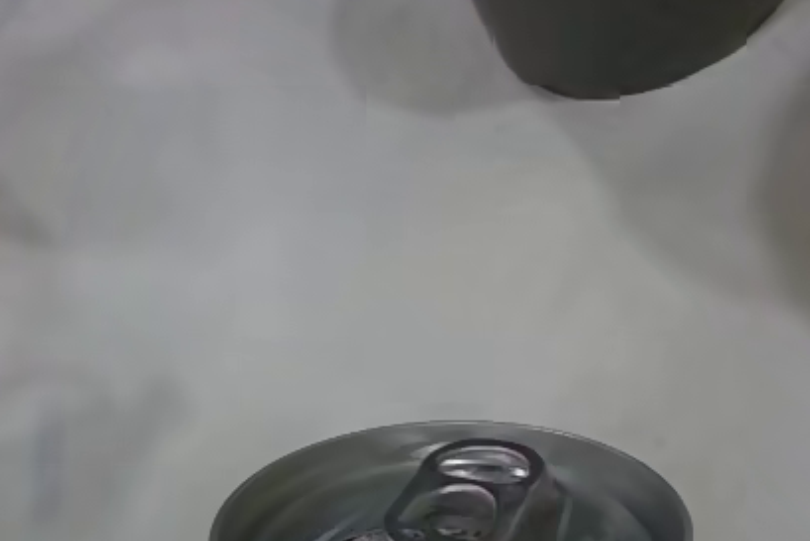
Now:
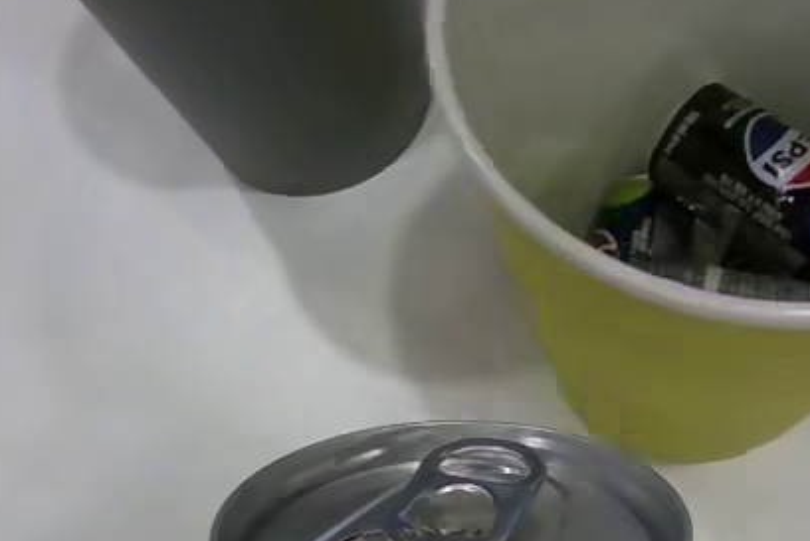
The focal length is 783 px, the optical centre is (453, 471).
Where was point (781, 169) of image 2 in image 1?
out of view
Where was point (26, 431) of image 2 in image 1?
[262, 397]
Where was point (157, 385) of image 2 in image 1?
[427, 336]
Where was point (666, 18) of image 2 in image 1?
out of view
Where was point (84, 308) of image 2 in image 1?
[341, 252]
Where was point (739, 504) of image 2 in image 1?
out of view
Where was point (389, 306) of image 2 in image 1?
[761, 214]
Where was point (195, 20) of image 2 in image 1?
out of view
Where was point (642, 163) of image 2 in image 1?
out of view
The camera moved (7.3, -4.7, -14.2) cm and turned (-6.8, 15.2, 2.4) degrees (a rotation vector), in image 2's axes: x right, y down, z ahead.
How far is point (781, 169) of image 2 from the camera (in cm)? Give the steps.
In image 1: out of view, so can't triangulate
Depth by eye: about 33.4 cm
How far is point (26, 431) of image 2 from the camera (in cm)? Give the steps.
In image 1: (262, 397)
Lens distortion: small
Corrected for the turn = (262, 397) rotated by (6.8, -15.2, -2.4) degrees = (8, 301)
Shift in y = 301 - 431 = -130 px
Pixels from centre = 301 - 471 = -170 px
Depth = (focal length * move down - pixels from centre * move ahead) / shift = (783 * (-4.7) - (-170) * (-14.2)) / (-130) = (-3680.1 - 2414) / (-130) = -6094.1 / (-130) = 46.9 cm
